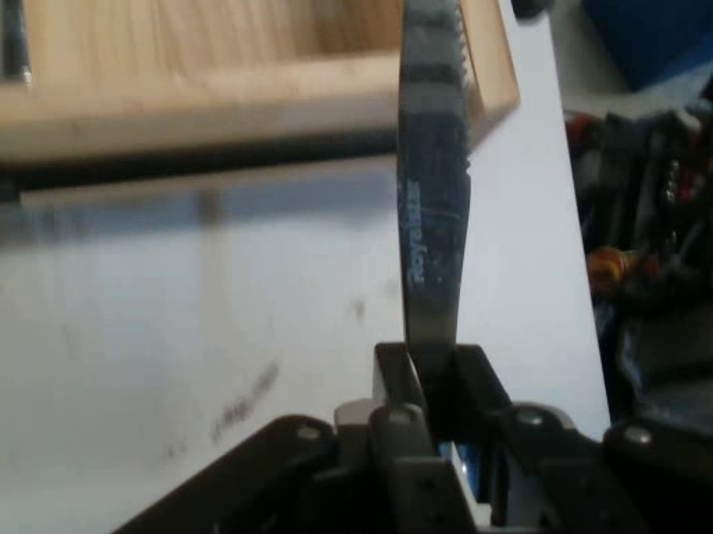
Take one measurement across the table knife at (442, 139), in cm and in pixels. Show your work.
Physical size ≈ 1.4 cm
Edges: (398, 139), (467, 139)
Size in the image = 467 − 398 = 69 px
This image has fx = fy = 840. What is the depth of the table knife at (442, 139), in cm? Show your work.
Distance from the camera = focal length × physical size / size in the image = 840 × 1.4 / 69 = 17.0 cm
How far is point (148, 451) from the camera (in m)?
0.389
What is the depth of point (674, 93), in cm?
111.7
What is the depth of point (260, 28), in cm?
43.8
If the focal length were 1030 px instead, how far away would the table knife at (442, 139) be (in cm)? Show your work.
Distance from the camera = focal length × physical size / size in the image = 1030 × 1.4 / 69 = 20.9 cm
